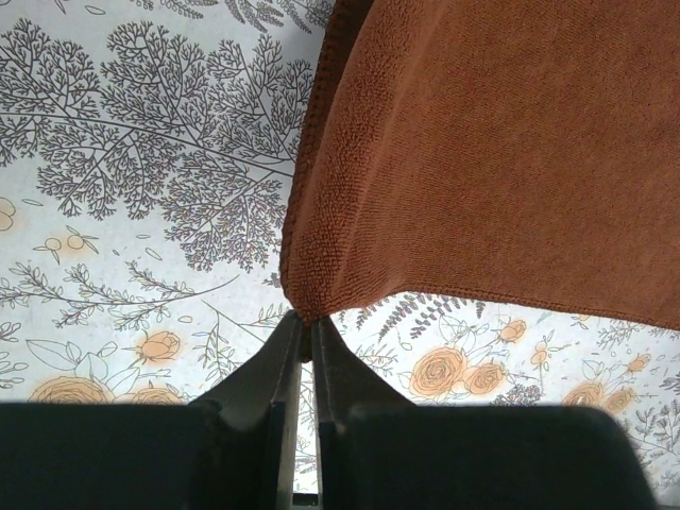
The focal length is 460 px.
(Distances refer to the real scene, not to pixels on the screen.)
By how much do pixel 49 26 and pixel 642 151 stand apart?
0.300 m

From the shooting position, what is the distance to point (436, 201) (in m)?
0.235

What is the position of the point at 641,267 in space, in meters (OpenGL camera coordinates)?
(0.200, -0.008, -0.313)

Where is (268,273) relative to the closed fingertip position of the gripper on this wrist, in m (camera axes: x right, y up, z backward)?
(-0.025, 0.012, -0.081)

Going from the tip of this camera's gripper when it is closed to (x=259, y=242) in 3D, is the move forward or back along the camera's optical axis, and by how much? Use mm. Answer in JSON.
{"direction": "forward", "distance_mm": 73}

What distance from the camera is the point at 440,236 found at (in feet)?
0.805

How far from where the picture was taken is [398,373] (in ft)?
0.950

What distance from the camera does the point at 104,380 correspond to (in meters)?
0.226

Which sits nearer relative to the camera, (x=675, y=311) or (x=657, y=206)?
(x=657, y=206)

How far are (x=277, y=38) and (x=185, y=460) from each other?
0.186 m

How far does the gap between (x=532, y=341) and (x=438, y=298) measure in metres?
0.091

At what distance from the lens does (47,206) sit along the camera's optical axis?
0.601 feet

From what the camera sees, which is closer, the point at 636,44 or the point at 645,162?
the point at 636,44

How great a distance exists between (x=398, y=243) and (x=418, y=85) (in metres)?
0.074

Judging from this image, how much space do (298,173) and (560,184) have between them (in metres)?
0.164

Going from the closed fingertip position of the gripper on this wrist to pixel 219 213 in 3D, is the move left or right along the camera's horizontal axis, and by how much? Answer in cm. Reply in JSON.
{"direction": "left", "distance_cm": 4.5}

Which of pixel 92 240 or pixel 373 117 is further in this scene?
pixel 92 240

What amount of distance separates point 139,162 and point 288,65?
0.075m

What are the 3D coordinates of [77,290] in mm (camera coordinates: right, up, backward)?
(-121, -16, -202)

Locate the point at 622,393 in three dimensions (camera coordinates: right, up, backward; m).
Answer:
(0.228, -0.112, -0.379)

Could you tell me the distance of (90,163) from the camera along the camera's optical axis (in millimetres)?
182

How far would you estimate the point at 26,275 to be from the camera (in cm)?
19.2

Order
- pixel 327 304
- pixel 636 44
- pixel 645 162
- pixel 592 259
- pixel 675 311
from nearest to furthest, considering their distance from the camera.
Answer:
pixel 327 304 → pixel 636 44 → pixel 645 162 → pixel 592 259 → pixel 675 311

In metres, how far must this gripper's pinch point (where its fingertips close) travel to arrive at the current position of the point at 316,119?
0.078

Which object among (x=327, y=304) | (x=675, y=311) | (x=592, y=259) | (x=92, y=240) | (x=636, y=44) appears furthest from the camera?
(x=675, y=311)

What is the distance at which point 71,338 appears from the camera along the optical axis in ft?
0.691

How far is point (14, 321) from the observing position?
0.651 feet
